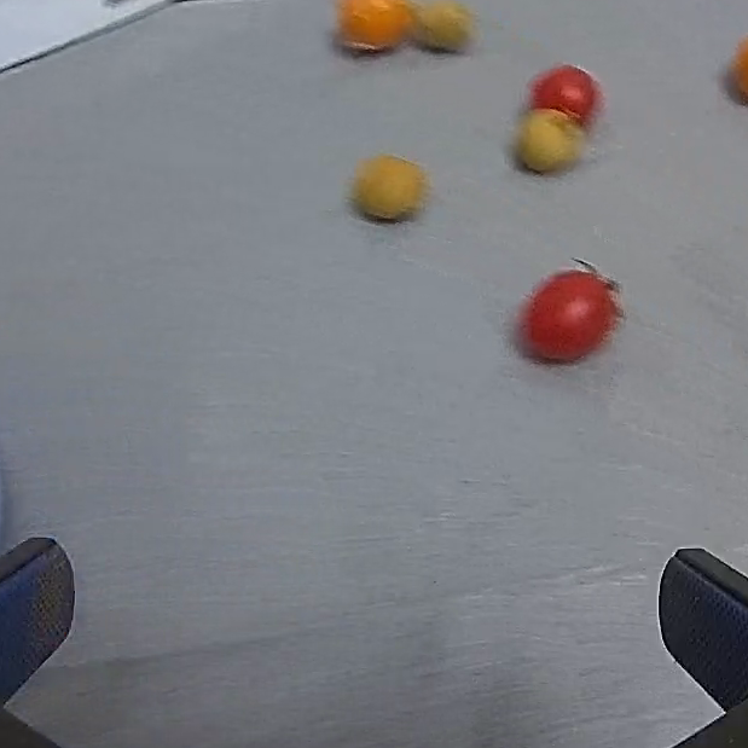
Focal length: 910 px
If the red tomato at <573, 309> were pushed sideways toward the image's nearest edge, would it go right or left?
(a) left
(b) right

b

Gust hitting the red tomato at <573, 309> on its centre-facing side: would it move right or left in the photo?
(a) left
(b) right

b

